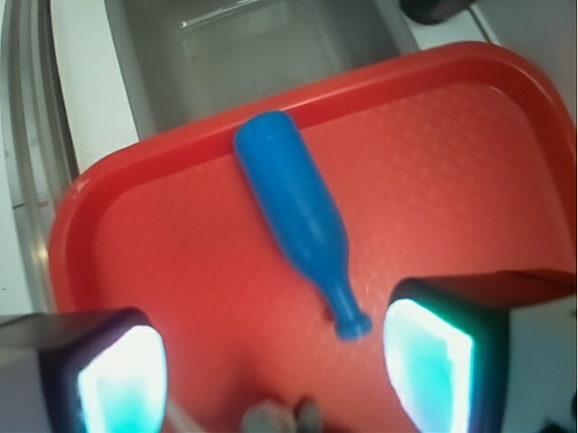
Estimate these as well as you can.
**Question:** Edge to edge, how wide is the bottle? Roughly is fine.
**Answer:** 0.03 m.

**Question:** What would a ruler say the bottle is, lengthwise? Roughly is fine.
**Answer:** 0.11 m.

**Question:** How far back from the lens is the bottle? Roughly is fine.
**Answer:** 0.14 m.

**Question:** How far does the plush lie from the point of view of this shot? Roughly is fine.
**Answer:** 0.10 m.

